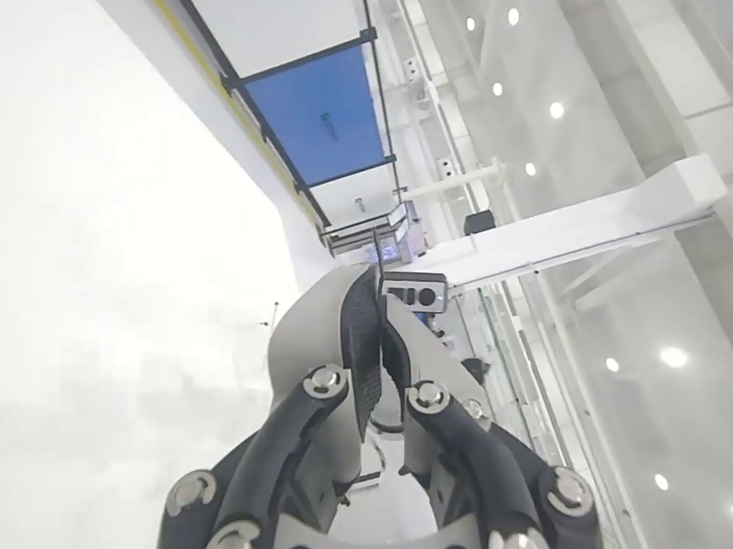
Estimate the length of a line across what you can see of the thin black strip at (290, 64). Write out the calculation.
Actual size: about 92.4 cm
Edge pixels: (230, 87), (375, 32)
Apparent size = sqrt((375 - 230)^2 + (87 - 32)^2) = 155 px
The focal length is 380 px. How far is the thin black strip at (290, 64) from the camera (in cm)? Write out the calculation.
Distance = focal length * actual size / apparent size = 380 * 92.4 / 155 = 226.5 cm
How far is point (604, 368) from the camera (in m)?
4.933
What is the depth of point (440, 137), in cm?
572.4
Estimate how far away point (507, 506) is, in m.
0.065
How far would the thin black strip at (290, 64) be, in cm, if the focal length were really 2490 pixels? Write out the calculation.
Distance = focal length * actual size / apparent size = 2490 * 92.4 / 155 = 1484.4 cm
